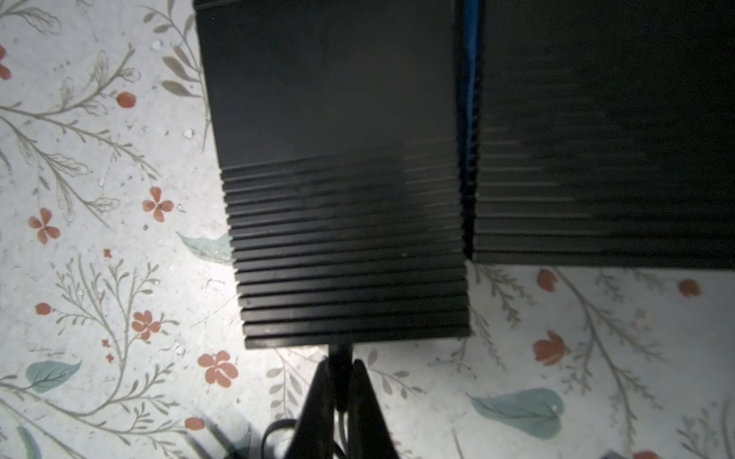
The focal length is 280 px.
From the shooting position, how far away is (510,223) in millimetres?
75

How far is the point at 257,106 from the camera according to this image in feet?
0.241

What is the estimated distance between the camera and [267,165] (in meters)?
0.075

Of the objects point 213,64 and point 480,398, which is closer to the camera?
point 213,64

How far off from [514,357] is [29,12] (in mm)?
220

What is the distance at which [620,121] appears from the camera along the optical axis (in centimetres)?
7.1

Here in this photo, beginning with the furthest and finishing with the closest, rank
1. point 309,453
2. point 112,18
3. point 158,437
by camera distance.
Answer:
1. point 158,437
2. point 112,18
3. point 309,453

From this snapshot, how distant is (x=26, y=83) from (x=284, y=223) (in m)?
0.125

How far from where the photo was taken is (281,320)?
0.260ft

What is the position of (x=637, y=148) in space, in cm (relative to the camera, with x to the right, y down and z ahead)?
(6.3, -1.8, 7.2)

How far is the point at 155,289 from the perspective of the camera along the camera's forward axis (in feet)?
0.358

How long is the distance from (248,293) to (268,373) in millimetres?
51

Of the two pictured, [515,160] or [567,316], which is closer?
[515,160]

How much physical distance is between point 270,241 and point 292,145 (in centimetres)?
2.6

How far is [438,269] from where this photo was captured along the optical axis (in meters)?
0.075

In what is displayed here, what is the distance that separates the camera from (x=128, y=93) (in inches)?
3.74

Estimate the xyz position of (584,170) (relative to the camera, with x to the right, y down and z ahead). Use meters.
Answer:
(0.053, -0.014, 0.073)

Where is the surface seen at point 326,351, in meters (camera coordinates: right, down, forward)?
(-0.017, 0.045, 0.112)

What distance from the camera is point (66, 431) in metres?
0.123

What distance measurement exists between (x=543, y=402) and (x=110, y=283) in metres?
0.178

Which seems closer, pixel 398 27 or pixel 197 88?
pixel 398 27

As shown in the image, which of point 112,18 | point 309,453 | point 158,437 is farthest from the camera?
point 158,437

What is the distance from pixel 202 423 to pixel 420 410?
0.311ft
